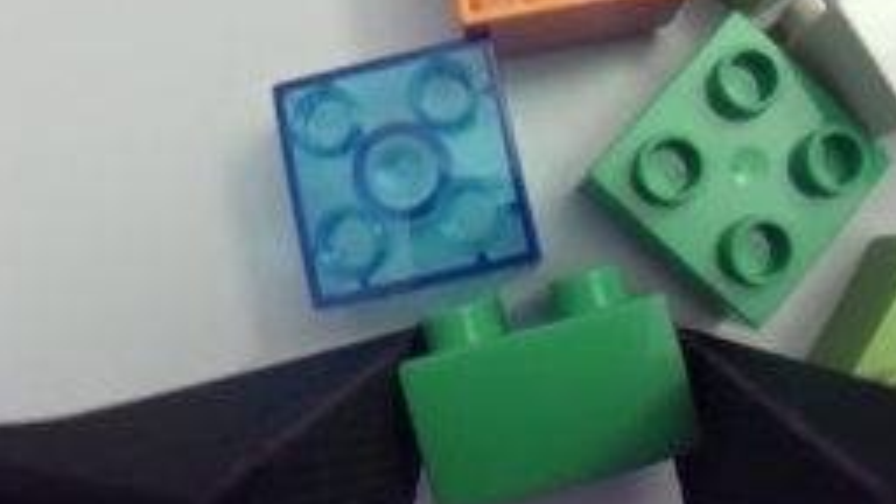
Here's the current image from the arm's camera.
If the translucent blue brick at (397, 169) slides left in the image, does the sideways gap between it and the solid green four-stud brick at (740, 166) get smaller? No
Moving rightward in the image from the solid green four-stud brick at (740, 166), is the gripper heading toward or away from the translucent blue brick at (397, 169)? Away from
